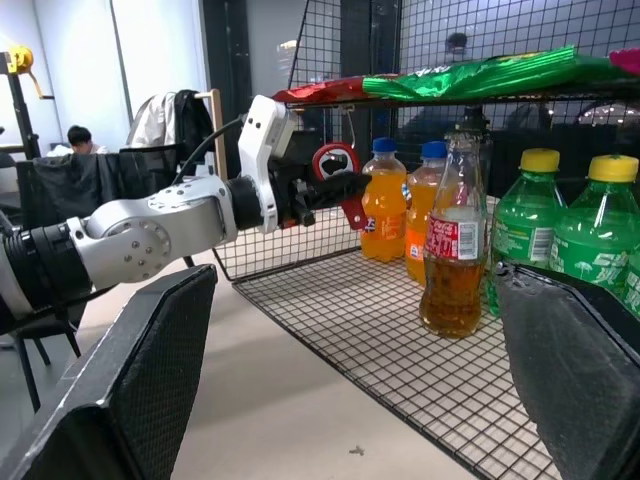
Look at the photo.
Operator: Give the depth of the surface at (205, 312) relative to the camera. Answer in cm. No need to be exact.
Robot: 9
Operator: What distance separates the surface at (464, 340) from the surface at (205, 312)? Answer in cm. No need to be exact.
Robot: 31
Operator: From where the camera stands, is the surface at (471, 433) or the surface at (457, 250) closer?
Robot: surface at (471, 433)
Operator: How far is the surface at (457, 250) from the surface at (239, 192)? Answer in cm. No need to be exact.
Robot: 19
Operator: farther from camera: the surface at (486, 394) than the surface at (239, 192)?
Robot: no
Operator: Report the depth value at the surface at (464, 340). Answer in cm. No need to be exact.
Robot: 35
